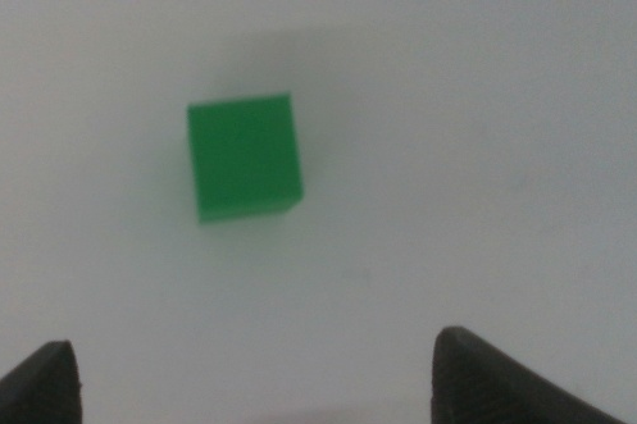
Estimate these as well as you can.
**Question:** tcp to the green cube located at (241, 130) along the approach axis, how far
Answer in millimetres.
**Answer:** ~157mm

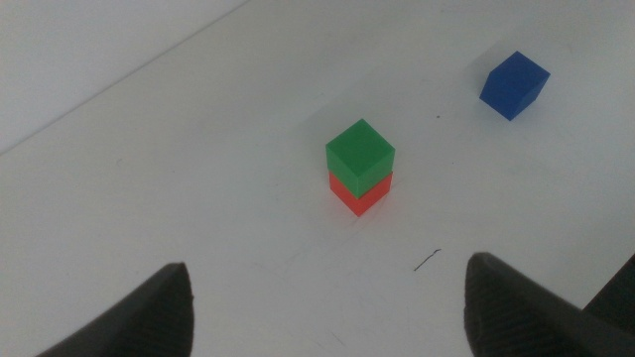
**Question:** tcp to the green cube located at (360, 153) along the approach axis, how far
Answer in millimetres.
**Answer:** ~305mm

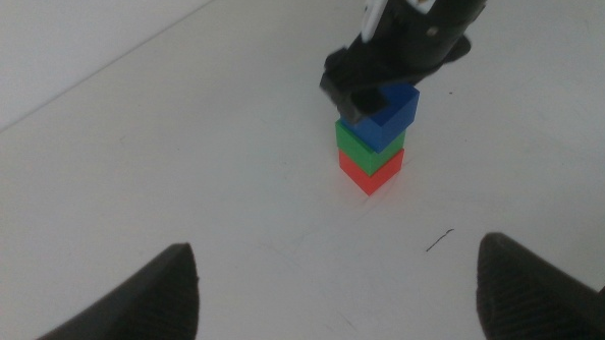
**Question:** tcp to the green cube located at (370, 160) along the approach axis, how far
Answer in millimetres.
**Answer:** ~301mm

